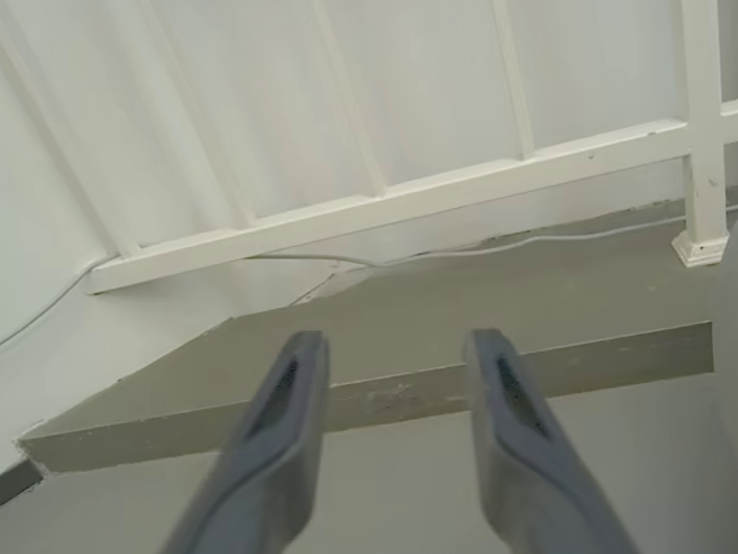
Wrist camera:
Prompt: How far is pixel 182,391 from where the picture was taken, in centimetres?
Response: around 93.2cm

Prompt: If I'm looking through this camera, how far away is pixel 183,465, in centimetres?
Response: around 88.7cm

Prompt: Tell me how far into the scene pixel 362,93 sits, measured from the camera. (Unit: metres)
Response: around 1.019m

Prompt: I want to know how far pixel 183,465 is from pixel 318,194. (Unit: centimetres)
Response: around 49.2cm

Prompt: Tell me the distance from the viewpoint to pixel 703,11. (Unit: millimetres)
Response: around 680mm

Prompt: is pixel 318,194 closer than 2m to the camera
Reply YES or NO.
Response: YES

